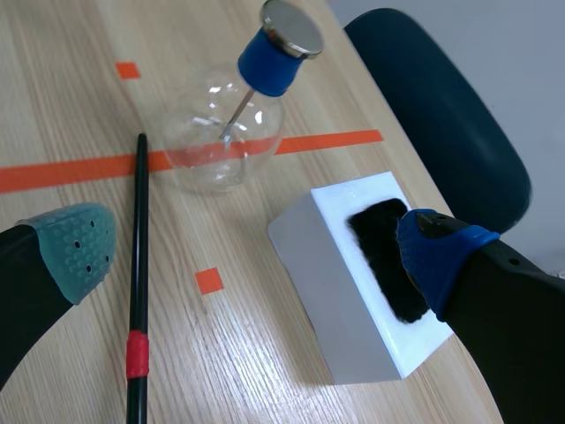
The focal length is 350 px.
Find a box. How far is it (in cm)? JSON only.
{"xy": [332, 275], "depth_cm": 27.5}
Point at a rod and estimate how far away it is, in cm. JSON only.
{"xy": [139, 264], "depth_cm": 24.3}
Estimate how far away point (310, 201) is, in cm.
27.7
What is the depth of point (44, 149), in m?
0.259
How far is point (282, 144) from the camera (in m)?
0.393
